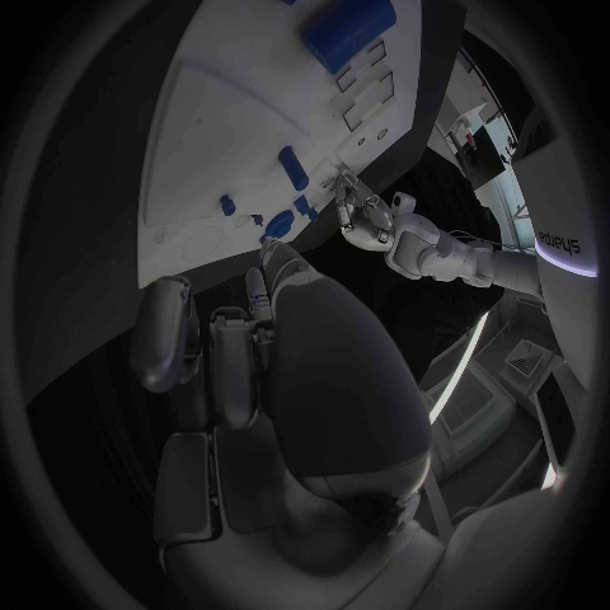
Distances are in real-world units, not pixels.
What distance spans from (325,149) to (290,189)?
0.245ft

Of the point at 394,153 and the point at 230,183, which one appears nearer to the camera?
the point at 230,183

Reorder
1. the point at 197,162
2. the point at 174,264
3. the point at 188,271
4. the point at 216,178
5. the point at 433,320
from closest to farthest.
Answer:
the point at 197,162
the point at 216,178
the point at 174,264
the point at 188,271
the point at 433,320

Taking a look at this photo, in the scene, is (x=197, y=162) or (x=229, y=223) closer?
(x=197, y=162)

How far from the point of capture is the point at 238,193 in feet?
0.528

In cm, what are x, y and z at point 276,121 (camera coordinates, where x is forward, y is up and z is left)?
(11.1, 12.3, 2.1)

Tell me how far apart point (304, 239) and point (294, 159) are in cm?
43.5

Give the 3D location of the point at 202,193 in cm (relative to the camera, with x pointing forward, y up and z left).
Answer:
(12.6, 8.0, 8.9)

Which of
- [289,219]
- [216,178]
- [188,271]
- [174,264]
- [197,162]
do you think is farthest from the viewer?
[289,219]

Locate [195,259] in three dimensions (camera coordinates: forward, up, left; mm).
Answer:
(228, 55, 162)

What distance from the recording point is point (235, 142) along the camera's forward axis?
0.347 ft

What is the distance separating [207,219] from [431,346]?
4.499 feet

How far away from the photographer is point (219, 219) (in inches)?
7.64

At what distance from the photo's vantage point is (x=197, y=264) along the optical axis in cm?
24.5

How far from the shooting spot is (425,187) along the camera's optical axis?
3.304 feet

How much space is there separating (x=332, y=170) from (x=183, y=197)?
0.763 feet

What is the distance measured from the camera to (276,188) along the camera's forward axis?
0.221 m

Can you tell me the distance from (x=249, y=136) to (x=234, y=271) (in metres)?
0.312

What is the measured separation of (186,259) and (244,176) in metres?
0.138

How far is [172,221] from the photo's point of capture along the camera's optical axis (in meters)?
0.122

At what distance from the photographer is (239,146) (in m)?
0.112

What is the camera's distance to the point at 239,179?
0.145m

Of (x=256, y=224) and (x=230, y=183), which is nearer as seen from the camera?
(x=230, y=183)
